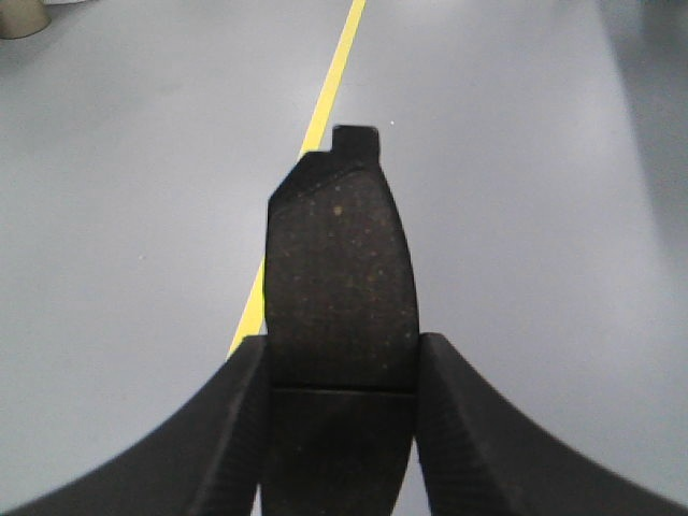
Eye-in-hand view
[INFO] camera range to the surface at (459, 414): 0.09 metres.
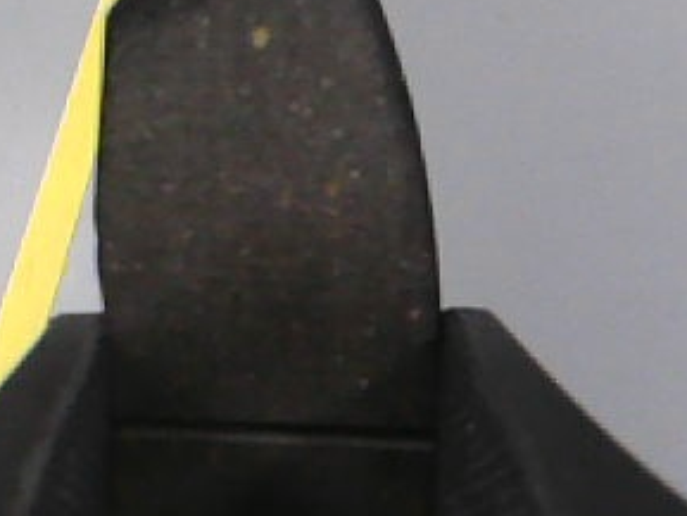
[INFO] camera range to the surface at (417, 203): 0.11 metres.
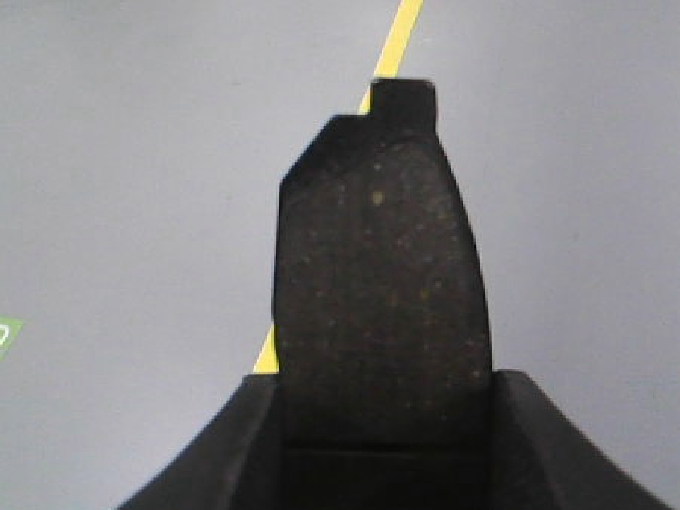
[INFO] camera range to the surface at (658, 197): 1.50 metres.
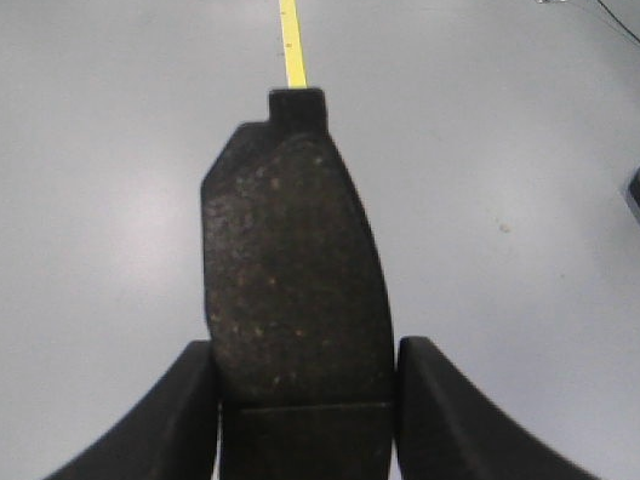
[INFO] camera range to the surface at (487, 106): 1.78 metres.
